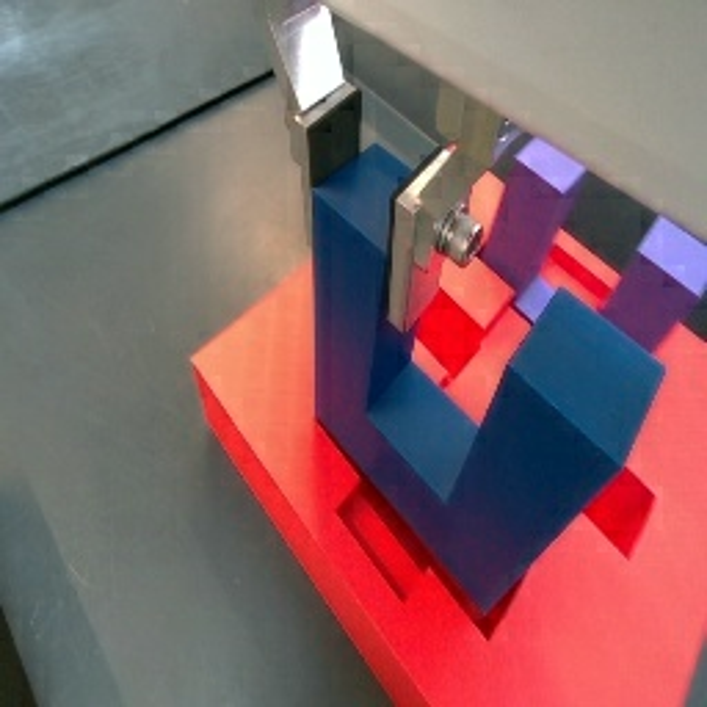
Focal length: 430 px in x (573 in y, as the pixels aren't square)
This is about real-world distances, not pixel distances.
pixel (183,164) ↔ pixel (672,608) distance - 39.5 centimeters.
pixel (672,608) observed depth - 18.4 centimeters.
more distant of pixel (451,302) / pixel (504,390) - Pixel (451,302).
pixel (567,335) observed depth - 11.2 centimeters.
pixel (531,639) depth estimate - 17.4 centimeters.
